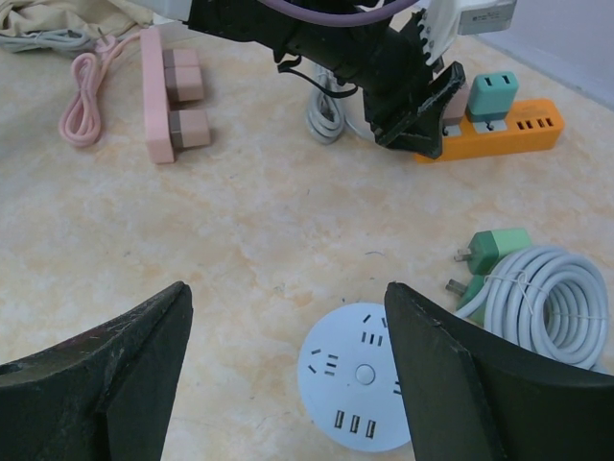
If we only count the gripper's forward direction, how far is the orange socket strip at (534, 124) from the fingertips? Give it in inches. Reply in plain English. For the fingertips to be even with the orange socket strip at (534, 124), the arm must advance 12 inches.
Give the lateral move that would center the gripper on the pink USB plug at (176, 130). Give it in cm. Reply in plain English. Taken left-right from the claw, the pink USB plug at (176, 130) is located 14 centimetres left.
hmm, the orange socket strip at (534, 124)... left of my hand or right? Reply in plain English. Aligning the TCP with the orange socket strip at (534, 124) requires a shift to the right.
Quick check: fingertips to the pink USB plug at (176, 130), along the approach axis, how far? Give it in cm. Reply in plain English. Measured along the approach axis, the fingertips are short of the pink USB plug at (176, 130) by 32 centimetres.
